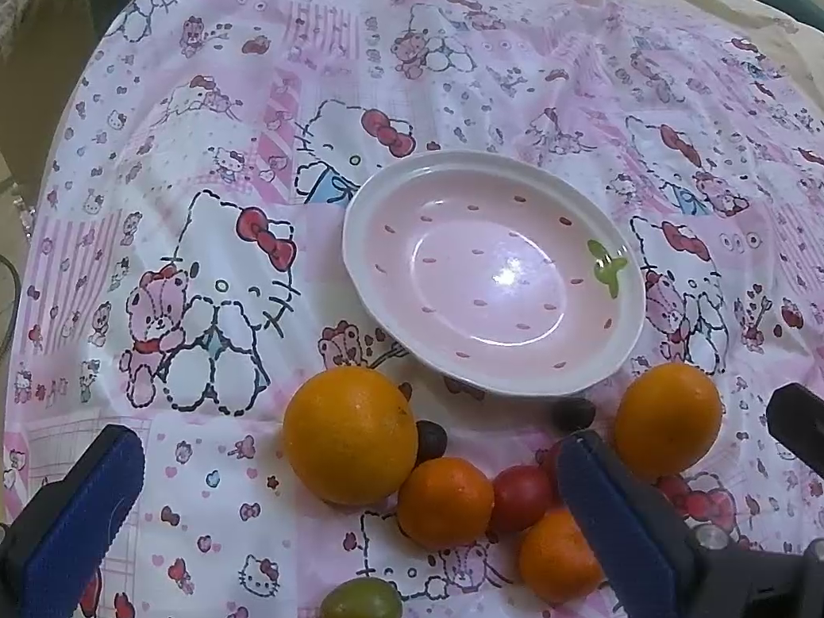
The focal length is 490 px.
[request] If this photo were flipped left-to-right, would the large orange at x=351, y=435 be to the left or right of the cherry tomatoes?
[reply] right
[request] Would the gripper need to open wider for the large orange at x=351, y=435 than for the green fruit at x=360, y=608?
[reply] yes
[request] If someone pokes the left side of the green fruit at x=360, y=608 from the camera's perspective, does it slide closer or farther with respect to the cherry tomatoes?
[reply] closer
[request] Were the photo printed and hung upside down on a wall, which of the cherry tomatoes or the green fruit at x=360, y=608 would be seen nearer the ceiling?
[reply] the green fruit
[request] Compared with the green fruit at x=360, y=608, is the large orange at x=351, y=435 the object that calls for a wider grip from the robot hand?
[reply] yes
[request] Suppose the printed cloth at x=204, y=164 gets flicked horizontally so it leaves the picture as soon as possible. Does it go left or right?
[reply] left
